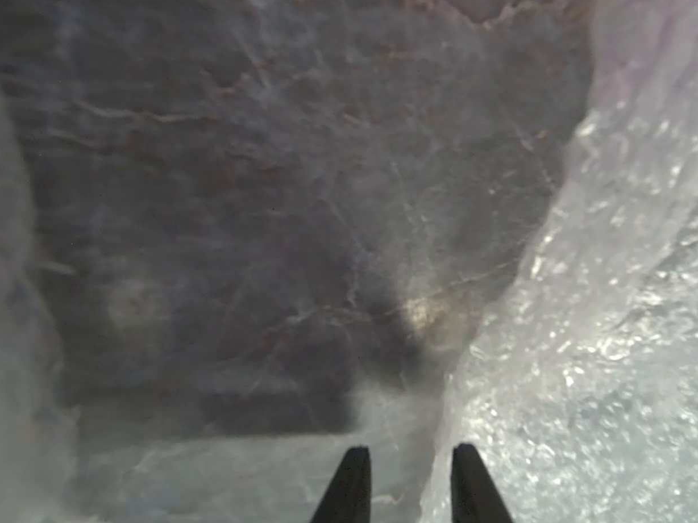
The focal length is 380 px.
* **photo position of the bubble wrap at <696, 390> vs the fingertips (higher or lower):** higher
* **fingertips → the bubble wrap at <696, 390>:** 11.9 cm
